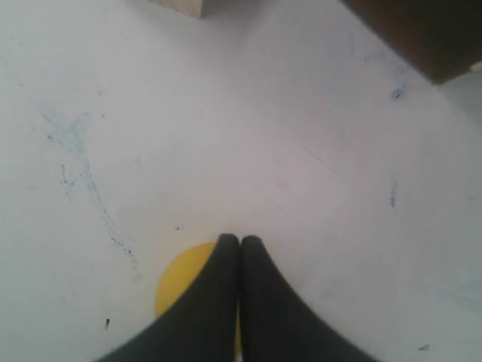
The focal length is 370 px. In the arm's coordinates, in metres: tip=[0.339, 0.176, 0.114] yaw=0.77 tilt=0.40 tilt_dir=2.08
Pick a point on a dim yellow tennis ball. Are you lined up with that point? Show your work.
Dim yellow tennis ball: pixel (171, 279)
Spot straight below the gripper: (216, 221)
Gap right in the picture ≈ -0.026 m
Gap up in the picture ≈ -0.034 m
Picture right, in the arm's axes = (cos(yaw), sin(yaw)) = (cos(0.77), sin(0.77)) = (0.718, 0.696)
Picture up, in the arm's axes = (-sin(yaw), cos(yaw)) = (-0.696, 0.718)
Move = gap right × picture right + gap up × picture up = -0.026 × (0.718, 0.696) + (-0.034) × (-0.696, 0.718) = (0.005, -0.043) m
Target = tip + move = (0.339, 0.176) + (0.005, -0.043) = (0.344, 0.133) m
Length of the move = √(0.005² + (-0.043)²) = 0.043 m
Lined up (within 0.02 m)? 0.043 ≥ 0.02, so no
